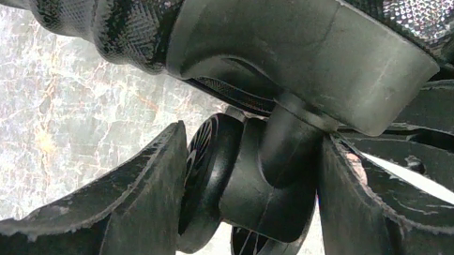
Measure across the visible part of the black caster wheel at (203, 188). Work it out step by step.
True span ≈ 4.7 cm
Opposite edges: (187, 252), (222, 114)
Apparent span = √((222 - 187)² + (252 - 114)²) = 142 px
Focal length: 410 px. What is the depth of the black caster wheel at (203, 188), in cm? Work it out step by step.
Distance from the camera = focal length · true span / apparent span = 410 · 4.7 / 142 = 13.6 cm
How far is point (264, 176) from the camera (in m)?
0.13
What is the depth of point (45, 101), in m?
0.34
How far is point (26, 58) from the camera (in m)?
0.33
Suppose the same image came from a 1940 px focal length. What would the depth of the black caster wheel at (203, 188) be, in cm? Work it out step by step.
Distance from the camera = focal length · true span / apparent span = 1940 · 4.7 / 142 = 64.2 cm
